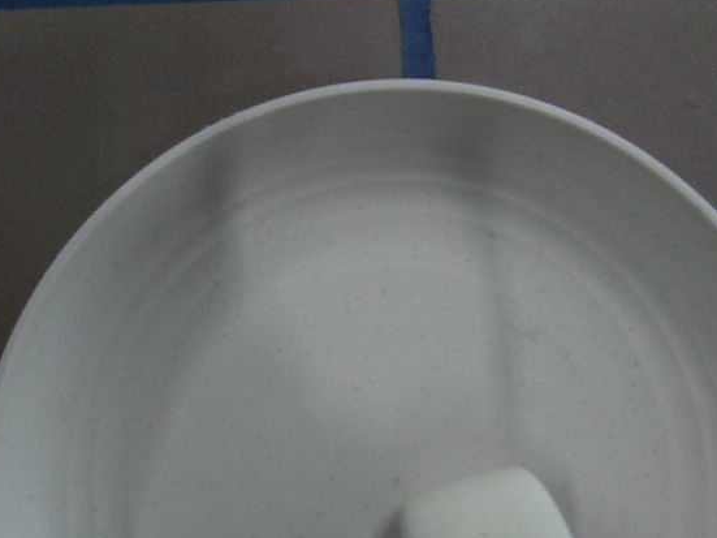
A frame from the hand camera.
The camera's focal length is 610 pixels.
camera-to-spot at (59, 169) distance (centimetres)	17.6
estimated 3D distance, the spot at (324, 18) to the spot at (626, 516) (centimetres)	16.4
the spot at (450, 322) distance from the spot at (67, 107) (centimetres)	12.8
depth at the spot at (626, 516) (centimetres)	16.1
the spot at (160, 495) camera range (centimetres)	16.1
